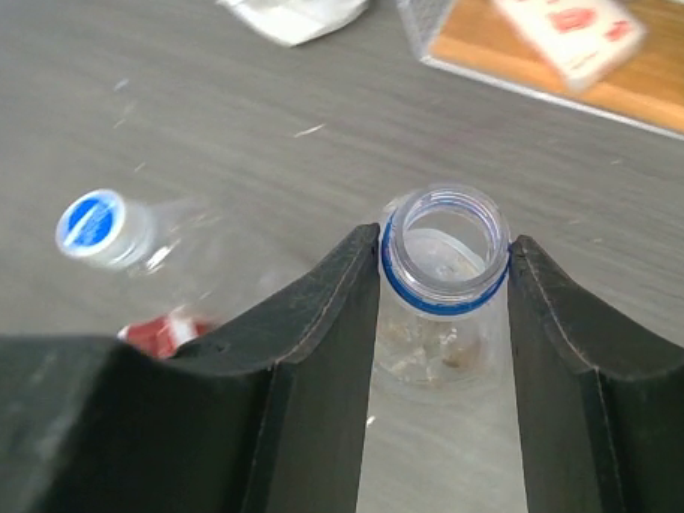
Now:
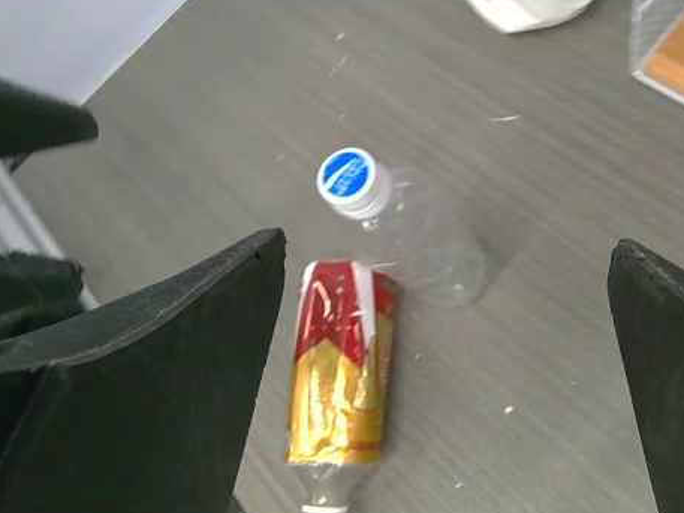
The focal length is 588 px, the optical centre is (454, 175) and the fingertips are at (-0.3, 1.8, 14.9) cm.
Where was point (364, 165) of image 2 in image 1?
[109, 207]
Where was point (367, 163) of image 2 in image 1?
[113, 204]
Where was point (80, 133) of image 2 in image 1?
out of view
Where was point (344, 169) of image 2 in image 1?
[88, 217]
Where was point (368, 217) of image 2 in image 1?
[134, 263]
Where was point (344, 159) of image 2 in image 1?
[86, 206]
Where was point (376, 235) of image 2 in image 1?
[159, 280]
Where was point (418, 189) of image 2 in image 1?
[197, 220]
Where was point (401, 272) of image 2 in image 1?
[209, 312]
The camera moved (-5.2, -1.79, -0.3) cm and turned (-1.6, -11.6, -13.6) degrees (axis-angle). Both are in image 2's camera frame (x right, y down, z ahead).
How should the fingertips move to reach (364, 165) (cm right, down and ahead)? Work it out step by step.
Same point in image 1: (109, 207)
Lens distortion: small
Without the rotation = (109, 207) rotated by (1.6, 11.6, 13.6) degrees = (256, 127)
Disparity in x = 256 − 364 = -108 px
Pixels from centre = 256 − 454 = -198 px
Depth = (focal length × move right − pixels from centre × move ahead) / disparity = (588 × (-5.2) − (-198) × (-0.3)) / (-108) = (-3057.6 − 59.4) / (-108) = -3117 / (-108) = 28.9 cm
Right of the camera = (x − centre x) × depth / focal length = (364 − 454) × 28.9 / 588 = -4.4 cm
Down from the camera = (y − centre y) × depth / focal length = (165 − 175) × 28.9 / 588 = -0.5 cm
Offset = (right, down, depth) − fingertips = (-4.4, -0.5, 28.9) − (-0.3, 1.8, 14.9) = (-4.1, -2.3, 14.0) cm
Between the fingers? no
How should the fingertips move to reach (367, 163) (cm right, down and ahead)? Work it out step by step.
Same point in image 1: (113, 204)
Lens distortion: small
Without the rotation = (113, 204) rotated by (1.6, 11.6, 13.6) degrees = (260, 125)
Disparity in x = 260 − 367 = -107 px
Pixels from centre = 260 − 454 = -194 px
Depth = (focal length × move right − pixels from centre × move ahead) / disparity = (588 × (-5.2) − (-194) × (-0.3)) / (-107) = (-3057.6 − 58.2) / (-107) = -3115.8 / (-107) = 29.1 cm
Right of the camera = (x − centre x) × depth / focal length = (367 − 454) × 29.1 / 588 = -4.3 cm
Down from the camera = (y − centre y) × depth / focal length = (163 − 175) × 29.1 / 588 = -0.6 cm
Offset = (right, down, depth) − fingertips = (-4.3, -0.6, 29.1) − (-0.3, 1.8, 14.9) = (-4.0, -2.4, 14.2) cm
Between the fingers? no
